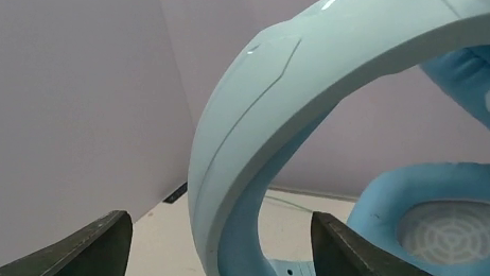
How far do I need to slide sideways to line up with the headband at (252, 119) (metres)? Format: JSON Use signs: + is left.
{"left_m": -0.011}
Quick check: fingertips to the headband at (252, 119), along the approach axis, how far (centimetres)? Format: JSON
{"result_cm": 1.6}
